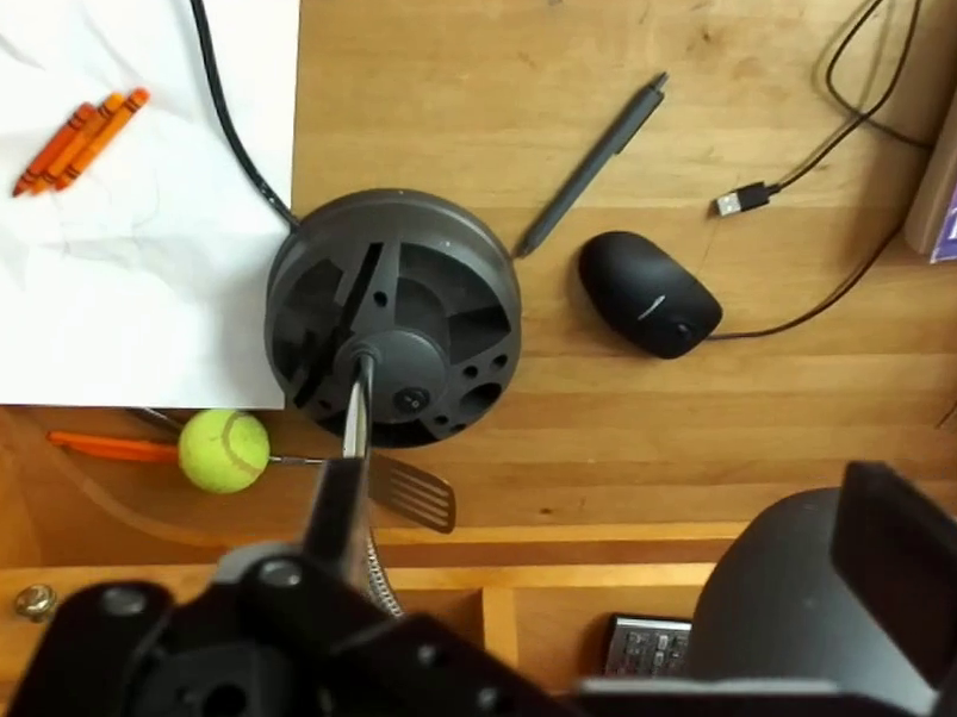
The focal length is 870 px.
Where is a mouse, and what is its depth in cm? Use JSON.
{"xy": [650, 294], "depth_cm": 56.5}
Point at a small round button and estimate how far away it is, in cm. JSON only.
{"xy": [410, 398], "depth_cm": 53.2}
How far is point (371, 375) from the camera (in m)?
0.500
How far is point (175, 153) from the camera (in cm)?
53.2
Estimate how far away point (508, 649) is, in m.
0.506
